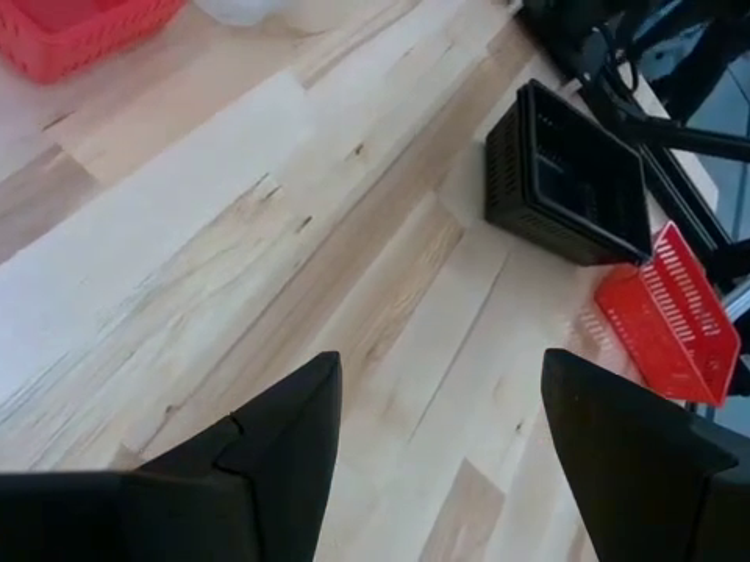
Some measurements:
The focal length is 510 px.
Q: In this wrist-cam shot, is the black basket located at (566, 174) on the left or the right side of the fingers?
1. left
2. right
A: 2. right
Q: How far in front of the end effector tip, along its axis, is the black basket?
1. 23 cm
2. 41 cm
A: 2. 41 cm
